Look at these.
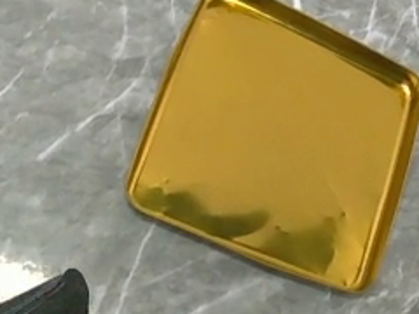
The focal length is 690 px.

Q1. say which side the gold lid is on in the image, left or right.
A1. right

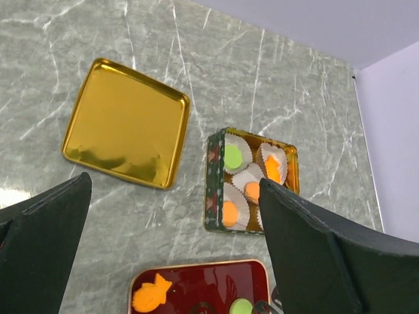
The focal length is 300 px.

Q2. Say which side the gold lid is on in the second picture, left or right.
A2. left

